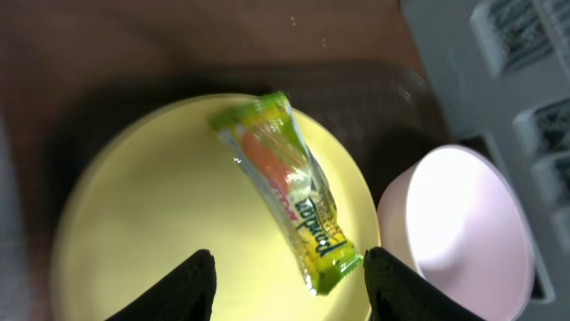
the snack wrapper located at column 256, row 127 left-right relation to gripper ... left
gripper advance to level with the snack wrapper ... 10.8 cm
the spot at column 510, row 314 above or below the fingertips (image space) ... below
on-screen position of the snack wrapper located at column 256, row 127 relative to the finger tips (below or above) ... above
